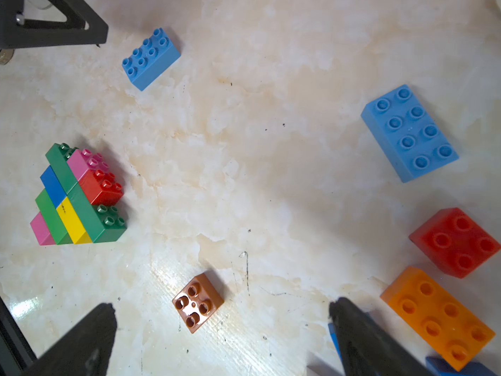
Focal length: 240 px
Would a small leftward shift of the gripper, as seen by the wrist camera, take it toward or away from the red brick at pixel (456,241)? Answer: Away from.
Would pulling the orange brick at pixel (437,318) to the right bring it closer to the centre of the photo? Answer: No.
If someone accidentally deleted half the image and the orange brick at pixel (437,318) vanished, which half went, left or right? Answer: Right.
